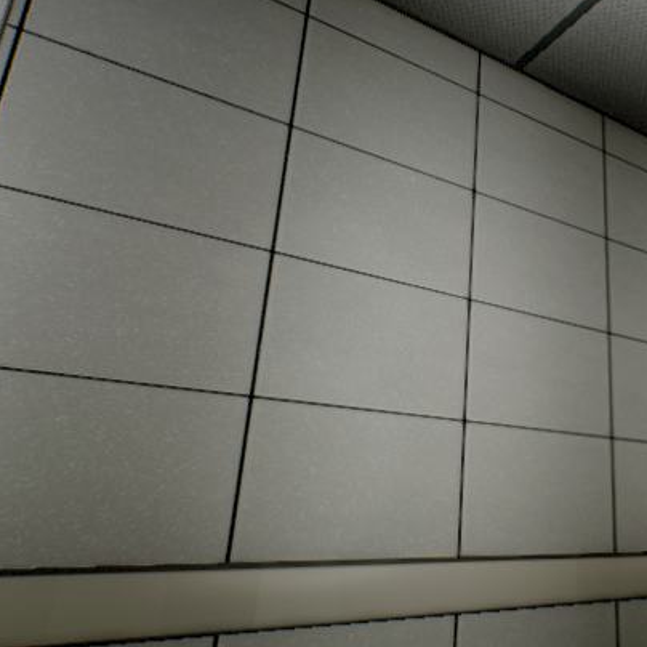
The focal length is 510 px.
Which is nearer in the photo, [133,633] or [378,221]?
[133,633]

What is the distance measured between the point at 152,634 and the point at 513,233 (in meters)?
1.91

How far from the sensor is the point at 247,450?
64.3 inches

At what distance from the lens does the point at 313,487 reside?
66.2 inches

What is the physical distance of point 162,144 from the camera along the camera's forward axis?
5.62 feet

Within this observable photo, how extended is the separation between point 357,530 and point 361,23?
6.38 ft

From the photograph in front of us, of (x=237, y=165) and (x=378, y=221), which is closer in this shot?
(x=237, y=165)

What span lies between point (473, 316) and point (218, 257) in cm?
100

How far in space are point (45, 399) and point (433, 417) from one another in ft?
3.97

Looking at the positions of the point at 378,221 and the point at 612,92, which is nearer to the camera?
the point at 378,221

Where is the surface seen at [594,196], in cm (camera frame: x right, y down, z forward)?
(137, -64, 240)

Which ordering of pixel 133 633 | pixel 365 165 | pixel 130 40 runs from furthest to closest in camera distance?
pixel 365 165 → pixel 130 40 → pixel 133 633

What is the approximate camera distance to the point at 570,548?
1.98 meters

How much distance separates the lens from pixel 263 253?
1.76 meters

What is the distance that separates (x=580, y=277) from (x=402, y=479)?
1.30 metres

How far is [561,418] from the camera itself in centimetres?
208

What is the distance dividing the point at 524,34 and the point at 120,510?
2.35 metres

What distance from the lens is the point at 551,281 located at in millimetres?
2198

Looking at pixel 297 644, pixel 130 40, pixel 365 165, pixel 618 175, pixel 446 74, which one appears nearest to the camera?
pixel 297 644

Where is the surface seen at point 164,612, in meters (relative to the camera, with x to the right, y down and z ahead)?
(-0.41, 0.76, 1.44)

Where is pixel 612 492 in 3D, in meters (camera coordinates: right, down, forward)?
(1.28, 0.75, 2.11)

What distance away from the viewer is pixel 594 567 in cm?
194

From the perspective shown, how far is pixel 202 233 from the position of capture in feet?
5.60
